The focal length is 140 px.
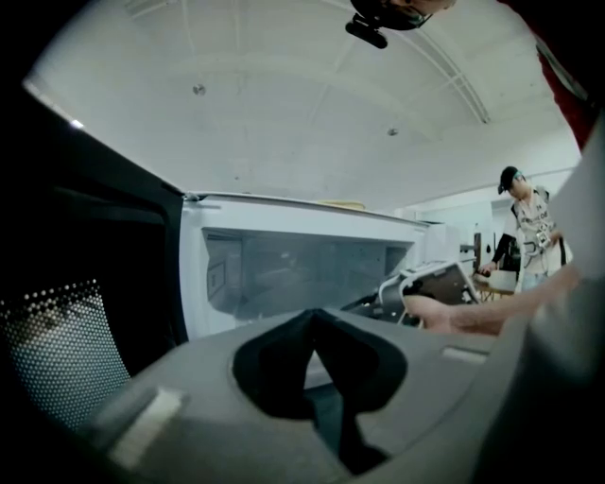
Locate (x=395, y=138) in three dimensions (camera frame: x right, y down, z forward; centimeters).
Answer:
(225.4, -260.4, 284.1)

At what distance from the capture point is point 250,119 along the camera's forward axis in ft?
8.366

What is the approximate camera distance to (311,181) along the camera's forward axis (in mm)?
5124

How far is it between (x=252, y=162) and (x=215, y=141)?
128.1 centimetres

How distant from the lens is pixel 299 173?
183.11 inches

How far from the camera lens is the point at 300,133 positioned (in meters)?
3.055

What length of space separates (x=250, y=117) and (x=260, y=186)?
2.950m

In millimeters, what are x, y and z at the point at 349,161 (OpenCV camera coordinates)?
(1284, -2422, 3947)

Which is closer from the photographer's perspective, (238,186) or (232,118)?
(232,118)

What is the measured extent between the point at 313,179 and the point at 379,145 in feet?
8.195

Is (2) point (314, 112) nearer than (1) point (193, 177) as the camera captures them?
Yes

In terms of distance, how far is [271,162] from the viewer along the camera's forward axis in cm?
404.5

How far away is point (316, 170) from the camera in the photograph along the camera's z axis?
4.483 m

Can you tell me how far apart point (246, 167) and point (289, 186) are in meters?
1.813

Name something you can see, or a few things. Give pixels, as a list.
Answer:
- person (525, 227)

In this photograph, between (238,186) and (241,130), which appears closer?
(241,130)

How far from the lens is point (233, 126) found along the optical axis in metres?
2.639

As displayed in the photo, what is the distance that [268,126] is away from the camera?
279.2 centimetres
